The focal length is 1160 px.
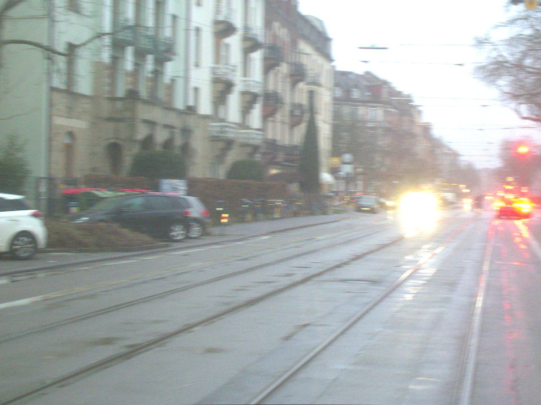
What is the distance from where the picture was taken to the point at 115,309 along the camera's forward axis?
1415 cm

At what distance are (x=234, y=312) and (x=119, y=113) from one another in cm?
3664

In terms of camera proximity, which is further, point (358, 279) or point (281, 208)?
point (281, 208)

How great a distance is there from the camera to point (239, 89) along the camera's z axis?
235 ft

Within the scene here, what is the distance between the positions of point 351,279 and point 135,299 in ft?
17.6

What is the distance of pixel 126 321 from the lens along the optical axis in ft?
43.6

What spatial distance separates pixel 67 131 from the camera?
153 ft

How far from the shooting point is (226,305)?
599 inches

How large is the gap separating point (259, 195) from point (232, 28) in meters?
20.4

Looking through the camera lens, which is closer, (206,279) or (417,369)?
(417,369)

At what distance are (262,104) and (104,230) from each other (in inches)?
2022

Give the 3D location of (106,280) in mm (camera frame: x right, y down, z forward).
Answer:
(-2700, 1283, 19100)

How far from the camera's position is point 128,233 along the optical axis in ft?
95.6

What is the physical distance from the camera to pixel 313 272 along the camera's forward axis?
21792 mm

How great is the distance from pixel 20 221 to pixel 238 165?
37.4m

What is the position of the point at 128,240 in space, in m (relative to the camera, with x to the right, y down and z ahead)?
(-3.51, 0.94, 28.74)

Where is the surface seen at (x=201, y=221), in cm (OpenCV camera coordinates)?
(-227, 61, 3800)

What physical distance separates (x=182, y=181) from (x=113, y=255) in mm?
17819

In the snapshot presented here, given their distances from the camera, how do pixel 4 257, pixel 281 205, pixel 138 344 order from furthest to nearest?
pixel 281 205
pixel 4 257
pixel 138 344

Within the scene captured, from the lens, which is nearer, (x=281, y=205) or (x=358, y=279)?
(x=358, y=279)

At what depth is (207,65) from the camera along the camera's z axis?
67.6 metres

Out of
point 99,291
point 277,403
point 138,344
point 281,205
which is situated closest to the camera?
point 277,403

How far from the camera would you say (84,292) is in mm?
16754
